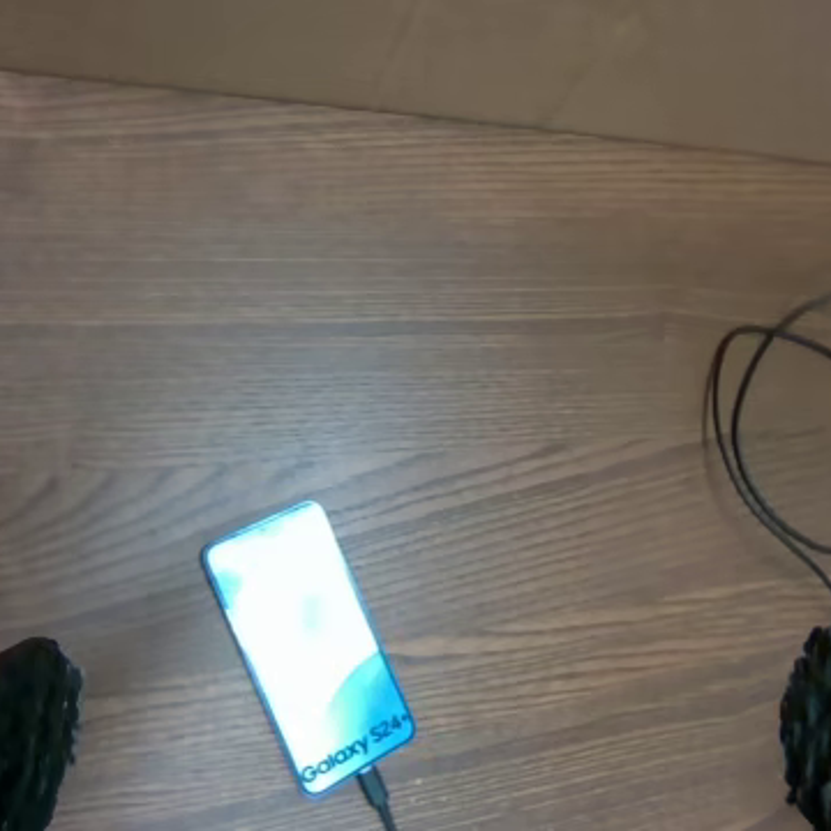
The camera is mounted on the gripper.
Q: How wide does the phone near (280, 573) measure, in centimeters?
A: That'd be about 7.5 centimeters.
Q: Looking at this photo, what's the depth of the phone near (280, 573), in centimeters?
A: It's about 44.9 centimeters away.
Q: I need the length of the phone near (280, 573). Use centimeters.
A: About 15.8 centimeters, I think.
